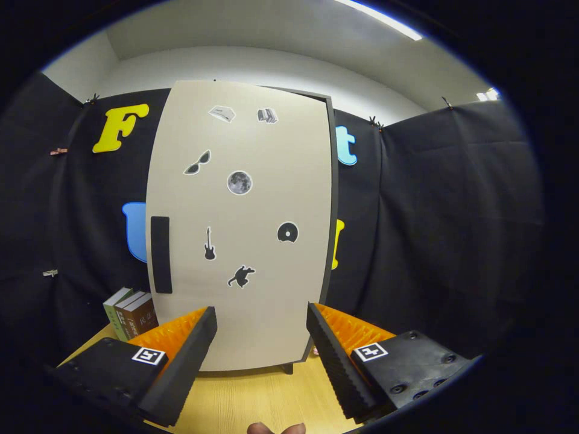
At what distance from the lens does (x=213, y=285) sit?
30.5 cm

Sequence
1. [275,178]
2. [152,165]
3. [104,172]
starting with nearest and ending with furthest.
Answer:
[152,165] → [275,178] → [104,172]

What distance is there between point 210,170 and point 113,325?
638mm

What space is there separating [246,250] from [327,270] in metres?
0.186

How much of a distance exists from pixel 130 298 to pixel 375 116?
181.2 centimetres

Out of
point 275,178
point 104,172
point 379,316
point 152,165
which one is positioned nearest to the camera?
point 152,165

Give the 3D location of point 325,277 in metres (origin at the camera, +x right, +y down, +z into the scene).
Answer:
(0.082, 0.149, 0.407)

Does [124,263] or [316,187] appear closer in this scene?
[316,187]

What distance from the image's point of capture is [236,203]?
320 millimetres

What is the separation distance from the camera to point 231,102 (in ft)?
0.990

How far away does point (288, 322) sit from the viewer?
0.376 meters

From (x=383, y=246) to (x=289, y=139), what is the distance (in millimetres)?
997

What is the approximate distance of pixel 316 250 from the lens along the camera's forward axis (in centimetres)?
39.2

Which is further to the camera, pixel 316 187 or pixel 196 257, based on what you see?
pixel 316 187

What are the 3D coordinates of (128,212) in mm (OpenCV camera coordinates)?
(-687, -32, 646)

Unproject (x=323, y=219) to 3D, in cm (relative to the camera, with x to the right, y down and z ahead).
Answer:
(6.9, 0.4, 39.6)

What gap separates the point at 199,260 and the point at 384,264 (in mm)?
1081

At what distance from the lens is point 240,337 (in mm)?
331

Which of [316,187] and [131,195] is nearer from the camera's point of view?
[316,187]

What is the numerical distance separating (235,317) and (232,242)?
174 millimetres

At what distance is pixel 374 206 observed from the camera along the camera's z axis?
1.146 metres

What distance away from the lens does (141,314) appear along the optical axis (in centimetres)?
40.5

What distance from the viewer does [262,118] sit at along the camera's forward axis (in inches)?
13.06
